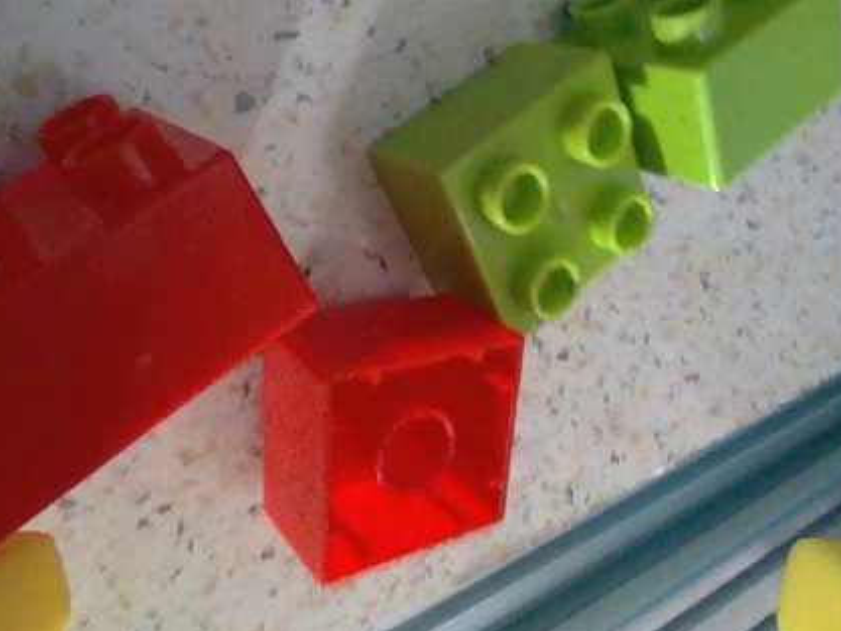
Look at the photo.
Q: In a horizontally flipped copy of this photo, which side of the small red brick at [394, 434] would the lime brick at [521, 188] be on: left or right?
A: left
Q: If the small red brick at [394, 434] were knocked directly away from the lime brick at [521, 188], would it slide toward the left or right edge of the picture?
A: left
